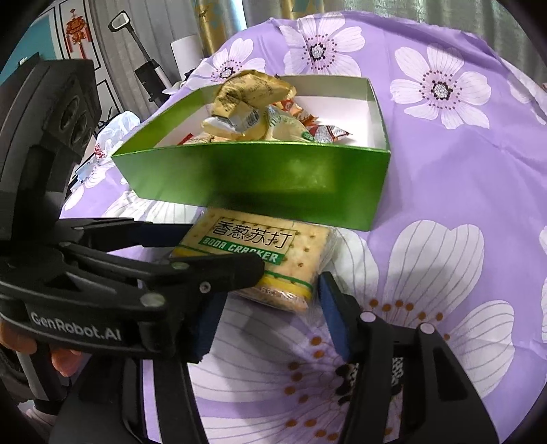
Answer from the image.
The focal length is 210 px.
Q: How far off is the green box at (267, 178) from the standing floor appliance at (150, 75)? I need it in millimetres. A rough figure will do. Leave out the unit.
A: 1395
Q: how much further back is the standing floor appliance at (150, 75) compared to the green box at (267, 178)
I need it in millimetres. A rough figure will do. Leave out the unit.
A: 749
Q: Estimate depth: the spot at pixel (321, 167). I need it in millimetres. A rough figure will do. Leave out the unit.
A: 118
Q: The spot at pixel (382, 246) — depth? I need it in millimetres. A rough figure will do. Leave out the unit.
A: 138
Q: Say the depth of the spot at pixel (250, 153). I need it in millimetres. A rough figure will do. Leave out the unit.
A: 126
Q: Along the viewing direction, how far away is the spot at pixel (364, 82)? I need it in millimetres. A rough figure will do. Leave out the unit.
A: 209
Q: distance camera the spot at pixel (439, 243)
I need it in millimetres. A rough figure will do. Leave out the unit.
A: 126
Q: What's the camera's distance to the spot at pixel (201, 343)? I need it in millimetres. A rough figure will do. Leave out the unit.
A: 66
